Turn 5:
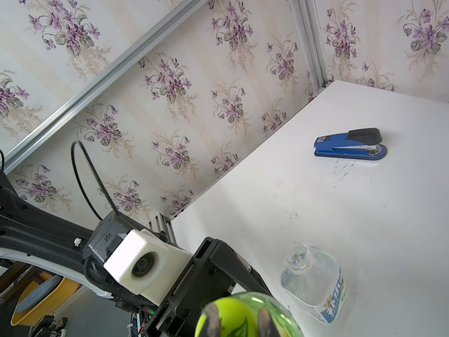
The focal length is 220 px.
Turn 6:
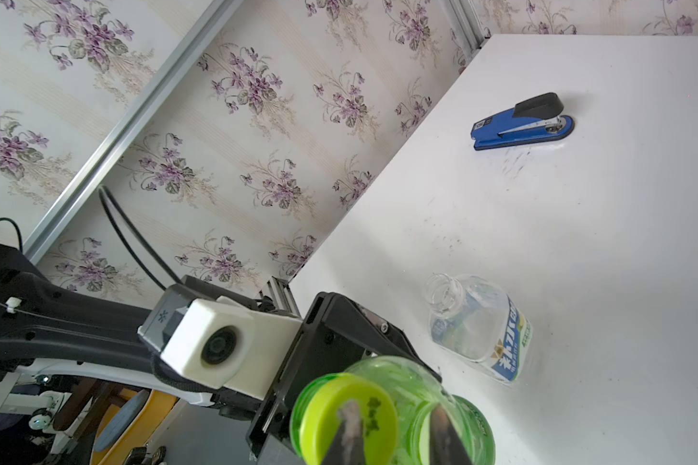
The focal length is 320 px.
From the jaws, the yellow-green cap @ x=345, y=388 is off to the left as seen in the photo.
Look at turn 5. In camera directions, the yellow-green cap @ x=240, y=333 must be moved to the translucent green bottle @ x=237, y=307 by 0.1 cm to the left, 0.7 cm up and 0.6 cm forward.
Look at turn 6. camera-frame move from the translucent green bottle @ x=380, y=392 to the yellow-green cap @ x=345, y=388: 1.1 cm to the left, 0.4 cm up and 0.7 cm back
